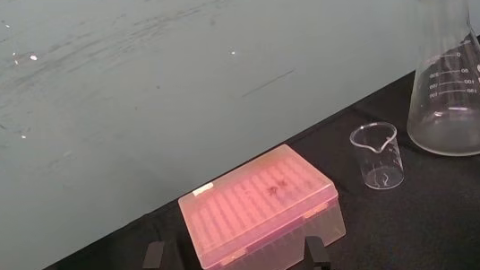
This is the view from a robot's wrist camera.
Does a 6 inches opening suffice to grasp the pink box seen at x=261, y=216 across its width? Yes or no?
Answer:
yes
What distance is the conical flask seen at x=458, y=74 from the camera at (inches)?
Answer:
11.6
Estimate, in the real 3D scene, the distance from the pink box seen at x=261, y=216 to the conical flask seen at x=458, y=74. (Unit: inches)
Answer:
8.0
